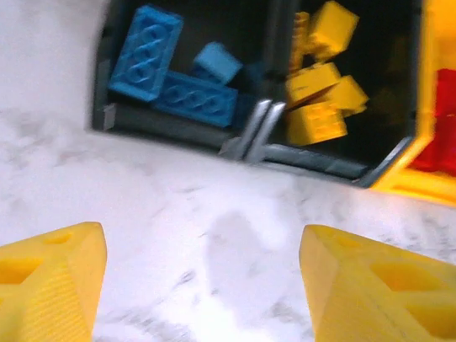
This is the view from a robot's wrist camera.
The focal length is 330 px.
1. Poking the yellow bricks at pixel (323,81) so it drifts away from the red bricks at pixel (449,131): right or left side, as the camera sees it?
Right
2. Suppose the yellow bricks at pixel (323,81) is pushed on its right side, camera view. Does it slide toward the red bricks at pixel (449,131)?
No
